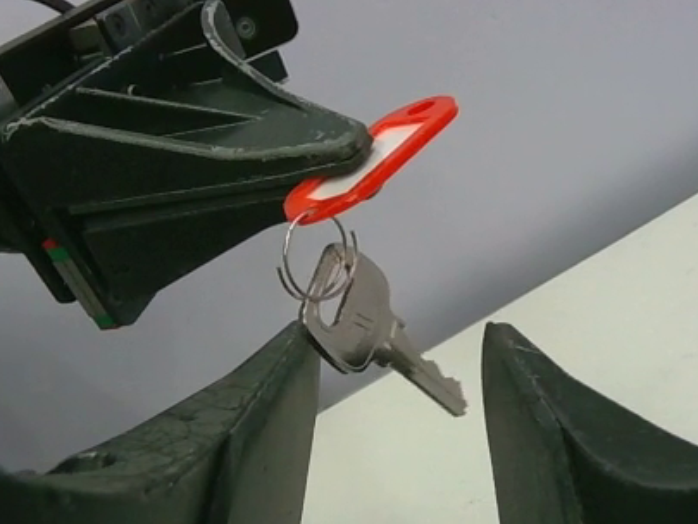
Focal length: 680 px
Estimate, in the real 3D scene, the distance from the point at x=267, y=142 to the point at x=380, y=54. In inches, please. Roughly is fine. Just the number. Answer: 20
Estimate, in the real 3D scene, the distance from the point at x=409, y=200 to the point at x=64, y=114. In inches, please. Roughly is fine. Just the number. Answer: 22
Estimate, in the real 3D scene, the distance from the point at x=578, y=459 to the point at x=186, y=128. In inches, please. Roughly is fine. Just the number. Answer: 5
